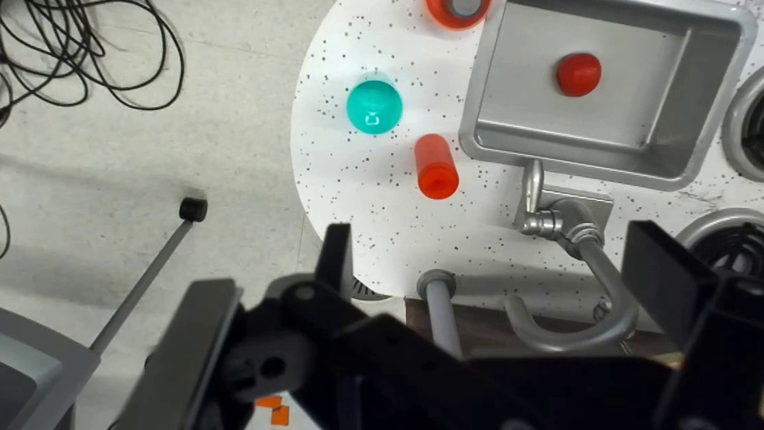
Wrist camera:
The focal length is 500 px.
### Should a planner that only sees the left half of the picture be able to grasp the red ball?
no

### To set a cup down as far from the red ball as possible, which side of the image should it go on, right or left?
left

